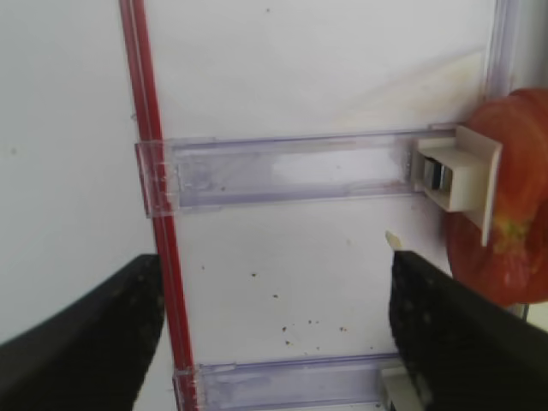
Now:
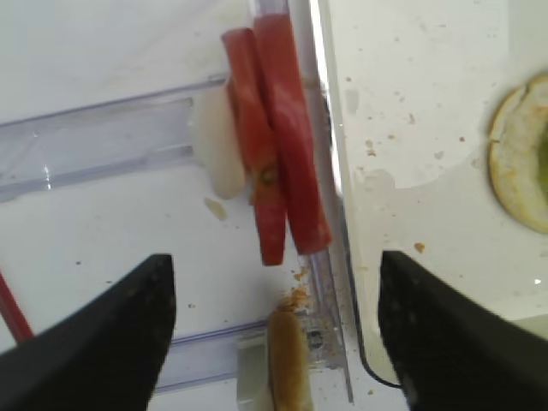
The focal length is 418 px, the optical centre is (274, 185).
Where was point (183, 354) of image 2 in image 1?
[320, 373]
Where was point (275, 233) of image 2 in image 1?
[512, 282]
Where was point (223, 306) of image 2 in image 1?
[373, 333]
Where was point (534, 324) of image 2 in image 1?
out of view
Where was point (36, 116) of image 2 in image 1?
[261, 139]
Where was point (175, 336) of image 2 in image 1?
[317, 356]
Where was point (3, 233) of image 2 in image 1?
[194, 239]
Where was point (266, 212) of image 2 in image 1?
[511, 263]
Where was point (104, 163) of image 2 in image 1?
[308, 188]
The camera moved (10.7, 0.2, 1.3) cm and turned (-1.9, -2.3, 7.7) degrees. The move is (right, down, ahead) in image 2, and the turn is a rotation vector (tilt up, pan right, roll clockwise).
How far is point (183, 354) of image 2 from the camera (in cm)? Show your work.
Same point in image 1: (320, 373)
Lens distortion: small
Without the rotation = (320, 373) rotated by (1.9, 2.3, -7.7) degrees = (360, 349)
Disparity in x = 360 - 183 = 177 px
Pixels from centre = 360 - 274 = 86 px
Depth = (focal length × move right - pixels from centre × move ahead) / disparity = (418 × 10.7 - 86 × 1.3) / 177 = (4472.6 - 111.8) / 177 = 4360.8 / 177 = 24.6 cm
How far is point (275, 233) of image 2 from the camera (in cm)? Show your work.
Same point in image 1: (512, 282)
Lens distortion: small
Without the rotation = (512, 282) rotated by (1.9, 2.3, -7.7) degrees = (543, 235)
Disparity in x = 543 - 275 = 268 px
Pixels from centre = 543 - 274 = 269 px
Depth = (focal length × move right - pixels from centre × move ahead) / disparity = (418 × 10.7 - 269 × 1.3) / 268 = (4472.6 - 349.7) / 268 = 4122.9 / 268 = 15.4 cm
